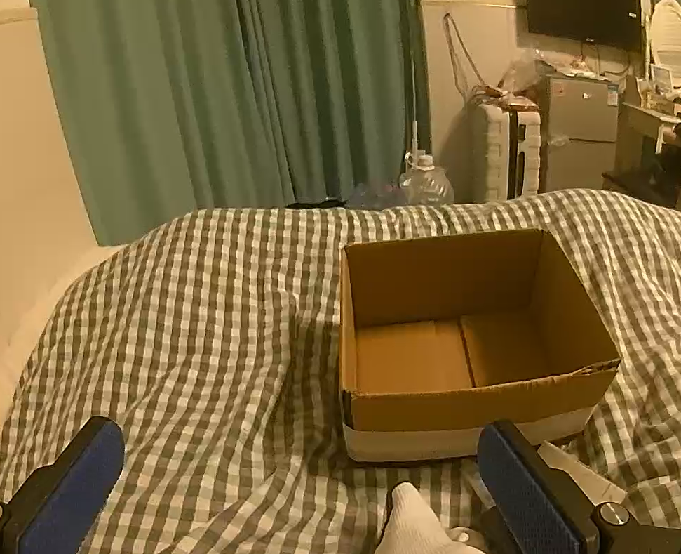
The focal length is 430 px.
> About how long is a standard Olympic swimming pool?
About 50 metres
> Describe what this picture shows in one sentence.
An open, empty cardboard box rests on a checked cover, with green curtains, a white suitcase and a small fridge in the background and gripper fingers at the lower edge.
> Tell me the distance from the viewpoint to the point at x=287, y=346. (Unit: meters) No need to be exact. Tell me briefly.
Maybe 0.42 metres.
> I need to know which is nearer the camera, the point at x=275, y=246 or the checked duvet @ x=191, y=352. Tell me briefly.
Should be the checked duvet @ x=191, y=352.
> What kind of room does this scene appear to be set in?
It appears to be a bedroom.
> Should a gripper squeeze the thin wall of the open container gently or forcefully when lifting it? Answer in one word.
Gently
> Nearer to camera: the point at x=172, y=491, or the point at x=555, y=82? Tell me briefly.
The point at x=172, y=491 is closer to the camera.
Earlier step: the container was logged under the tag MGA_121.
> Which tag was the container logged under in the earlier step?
The container was logged under the tag MGA_121.
